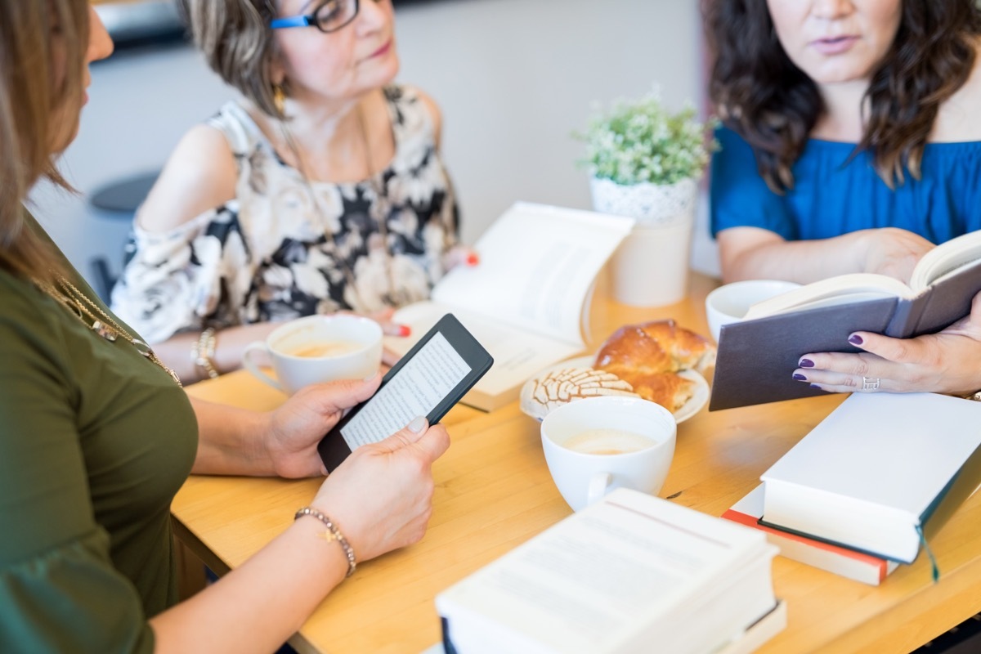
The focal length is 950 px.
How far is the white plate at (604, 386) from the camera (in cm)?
112.6
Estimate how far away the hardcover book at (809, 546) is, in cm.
81.7
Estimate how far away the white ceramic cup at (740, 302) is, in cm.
127.7
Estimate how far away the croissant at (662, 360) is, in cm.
116.4
